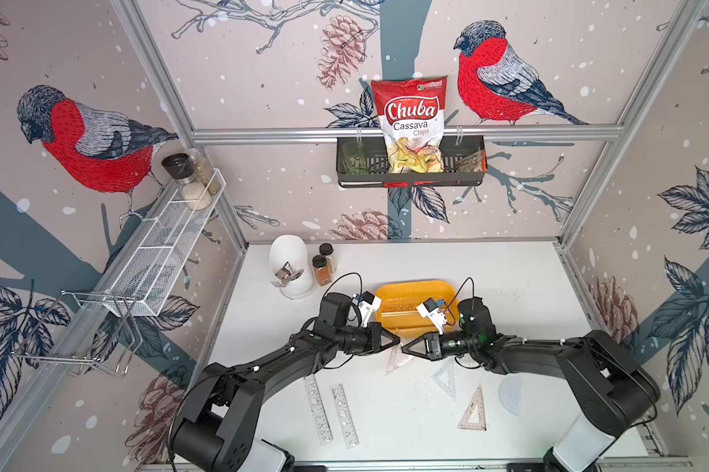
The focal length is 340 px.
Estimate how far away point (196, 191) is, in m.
0.85
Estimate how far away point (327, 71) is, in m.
0.86
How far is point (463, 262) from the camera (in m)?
1.17
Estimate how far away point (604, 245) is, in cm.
106.6
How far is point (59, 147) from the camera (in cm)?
60.6
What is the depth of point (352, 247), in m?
1.23
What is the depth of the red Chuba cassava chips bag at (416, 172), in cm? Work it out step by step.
Edge pixels: (390, 173), (443, 171)
Actual span ≈ 14.0 cm
Span in pixels = √((443 − 390)² + (173 − 171)²) = 53 px
Depth = focal length × actual span ÷ span in pixels = 340 × 14.0 ÷ 53 = 89.8 cm
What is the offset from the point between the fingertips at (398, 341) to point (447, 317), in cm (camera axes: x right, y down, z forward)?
11.8, -6.1, -1.5
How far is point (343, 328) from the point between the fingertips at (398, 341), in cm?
15.9
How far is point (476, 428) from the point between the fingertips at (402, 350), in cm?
26.1
